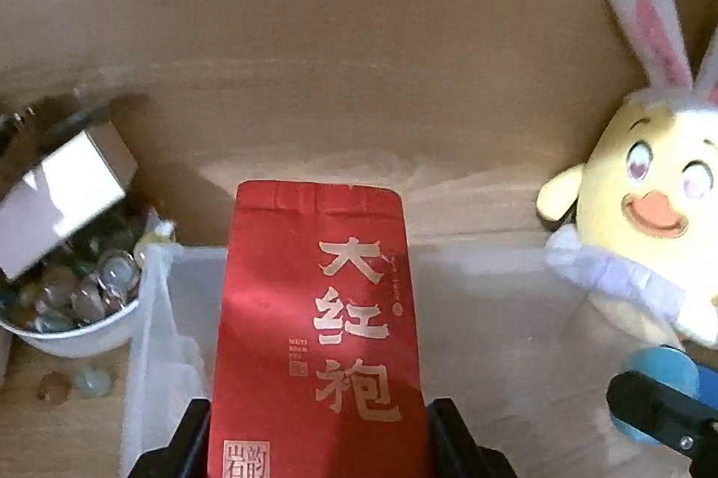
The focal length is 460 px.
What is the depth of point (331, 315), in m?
0.121
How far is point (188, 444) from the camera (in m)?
0.092
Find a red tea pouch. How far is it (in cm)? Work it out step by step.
Position in the image: (320, 409)
Opposite edges: (211, 418), (426, 418)
Size in the image = 426 - 211 = 215 px
Physical size ≈ 5.1 cm
Distance from the camera = focal length * physical size / size in the image = 460 * 5.1 / 215 = 10.9 cm
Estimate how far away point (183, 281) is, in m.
0.194
